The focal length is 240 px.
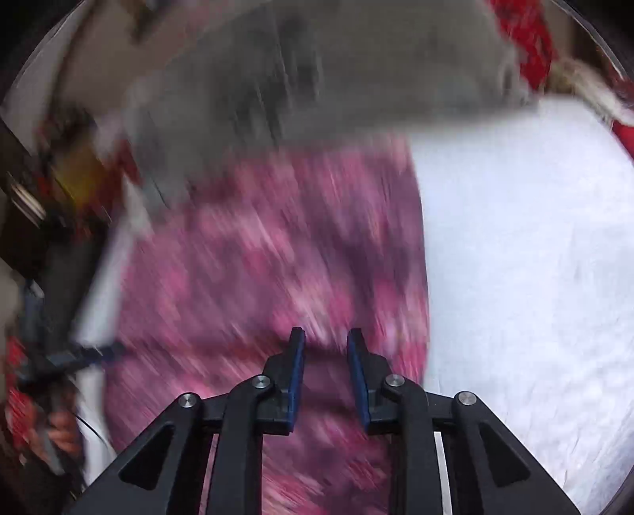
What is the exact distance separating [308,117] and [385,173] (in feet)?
0.43

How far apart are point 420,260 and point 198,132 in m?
0.33

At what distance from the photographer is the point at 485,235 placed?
5.28 inches

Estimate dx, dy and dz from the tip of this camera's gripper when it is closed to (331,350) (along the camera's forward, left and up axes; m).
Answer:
(0.001, -0.005, -0.008)

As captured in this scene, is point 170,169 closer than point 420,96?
No

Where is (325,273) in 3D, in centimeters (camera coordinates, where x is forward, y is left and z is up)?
(14.8, -0.3, -0.2)

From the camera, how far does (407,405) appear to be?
0.06 m

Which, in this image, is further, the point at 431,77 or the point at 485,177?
the point at 431,77

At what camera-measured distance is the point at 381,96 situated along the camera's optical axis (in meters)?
0.20

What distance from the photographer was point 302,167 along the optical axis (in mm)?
207

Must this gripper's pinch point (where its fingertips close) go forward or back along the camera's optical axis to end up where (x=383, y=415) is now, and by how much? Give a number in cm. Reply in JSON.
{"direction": "back", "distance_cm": 6.4}

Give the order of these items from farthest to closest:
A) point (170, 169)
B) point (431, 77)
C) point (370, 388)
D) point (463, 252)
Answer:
point (170, 169), point (431, 77), point (463, 252), point (370, 388)

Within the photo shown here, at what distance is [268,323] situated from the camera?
5.66 inches

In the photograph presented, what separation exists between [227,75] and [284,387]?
330 millimetres

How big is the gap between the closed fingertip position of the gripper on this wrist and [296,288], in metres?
0.04

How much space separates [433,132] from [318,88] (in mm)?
128

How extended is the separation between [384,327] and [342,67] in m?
0.25

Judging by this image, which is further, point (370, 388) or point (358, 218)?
point (358, 218)

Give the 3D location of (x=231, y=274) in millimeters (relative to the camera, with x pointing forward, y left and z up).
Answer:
(173, 66, -4)

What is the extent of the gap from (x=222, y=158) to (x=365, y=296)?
0.28 metres

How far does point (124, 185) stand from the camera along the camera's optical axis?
0.55m

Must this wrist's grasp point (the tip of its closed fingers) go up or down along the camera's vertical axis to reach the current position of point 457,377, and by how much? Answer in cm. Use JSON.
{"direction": "down", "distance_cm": 2.3}

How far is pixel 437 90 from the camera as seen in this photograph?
0.600 feet

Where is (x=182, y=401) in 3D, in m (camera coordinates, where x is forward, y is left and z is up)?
(0.064, 0.047, -0.045)

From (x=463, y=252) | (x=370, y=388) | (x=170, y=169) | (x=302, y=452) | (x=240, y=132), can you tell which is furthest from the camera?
(x=170, y=169)

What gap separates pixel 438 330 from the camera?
12.5 centimetres

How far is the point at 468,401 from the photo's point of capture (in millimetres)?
61
